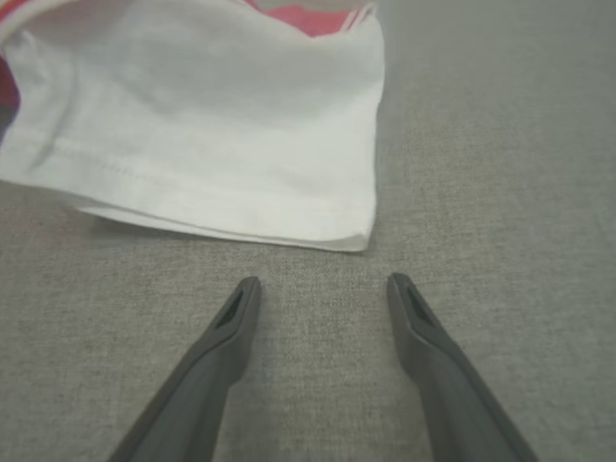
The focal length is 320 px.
How much distance separates the camera from the surface at (376, 164) (centimeters)?
Answer: 12.2
Looking at this photo, is the surface at (287, 436) or the surface at (224, 243) farther from where the picture was taken?
Answer: surface at (224, 243)
Checking: how far is the surface at (224, 243) from the surface at (224, 149) (centimeters)?
Answer: 3.8
